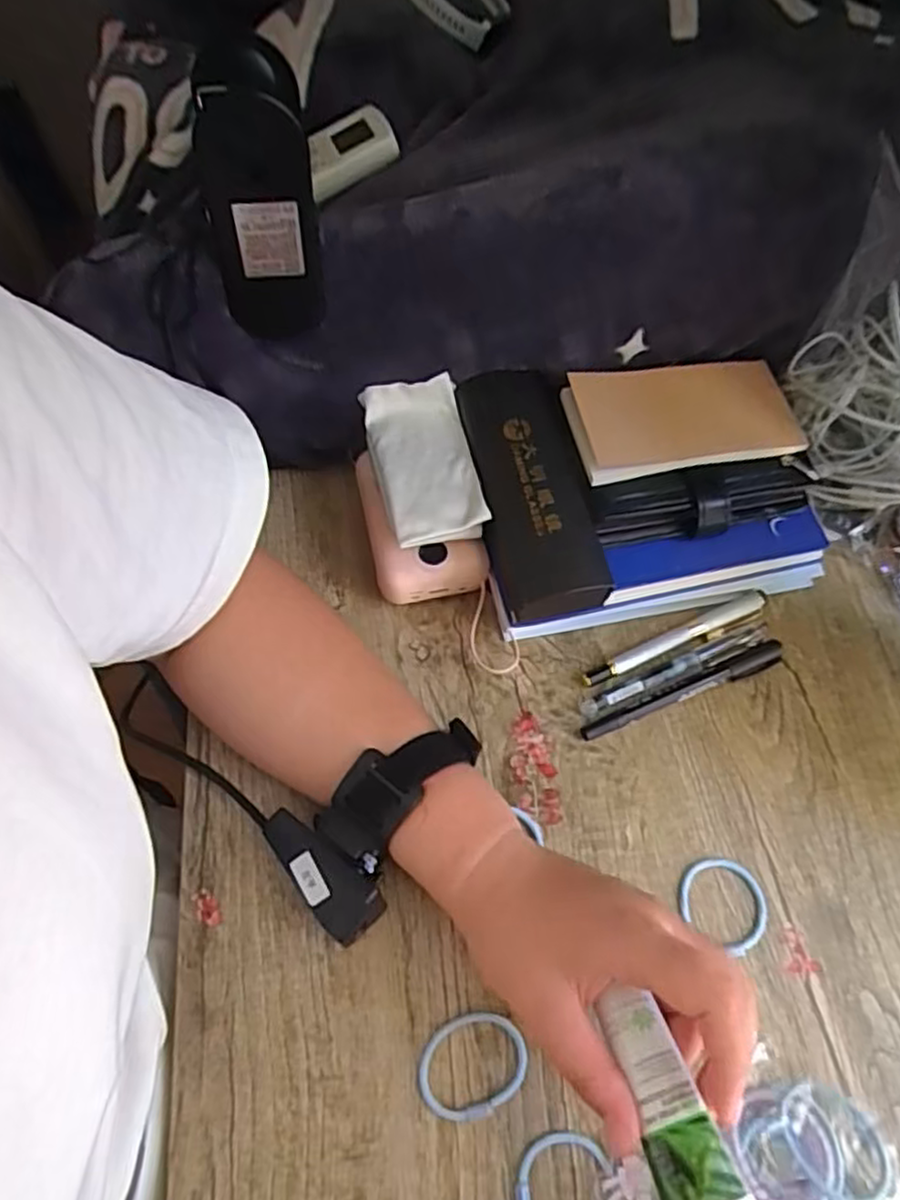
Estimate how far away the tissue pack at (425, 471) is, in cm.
44.4
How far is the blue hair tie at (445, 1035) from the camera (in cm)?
35.3
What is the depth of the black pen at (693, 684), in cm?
44.2
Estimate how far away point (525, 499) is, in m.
0.421
